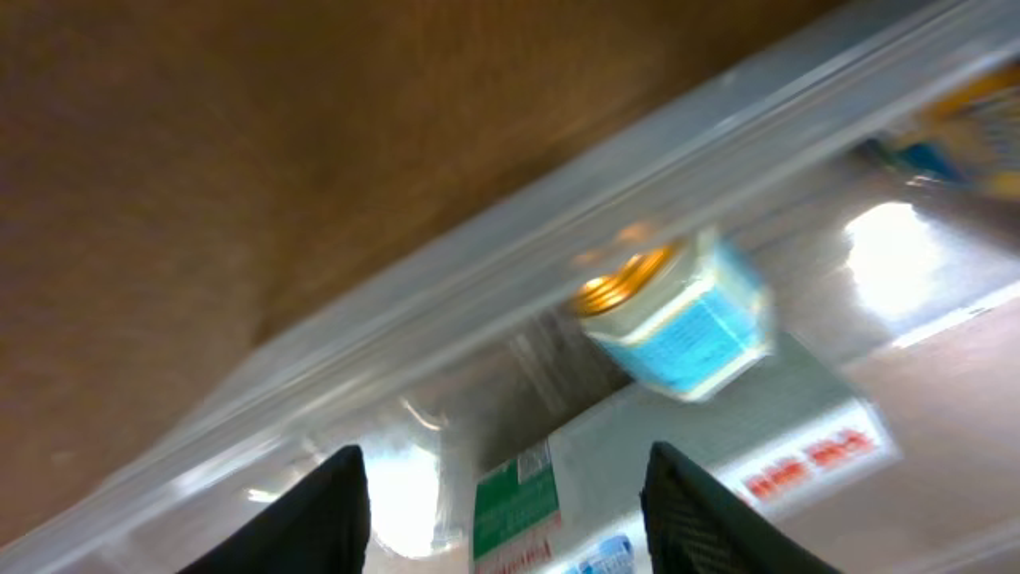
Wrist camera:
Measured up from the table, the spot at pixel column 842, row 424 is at 0.057 meters.
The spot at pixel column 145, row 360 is 0.000 meters above the table.
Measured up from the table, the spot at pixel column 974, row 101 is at 0.055 meters.
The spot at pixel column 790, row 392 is 0.046 meters above the table.
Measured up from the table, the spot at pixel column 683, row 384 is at 0.042 meters.
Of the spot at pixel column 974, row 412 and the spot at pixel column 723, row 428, the spot at pixel column 974, row 412 is lower.
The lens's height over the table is 0.160 meters.
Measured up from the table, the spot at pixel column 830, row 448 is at 0.057 meters.
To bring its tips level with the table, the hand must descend 0.083 meters.
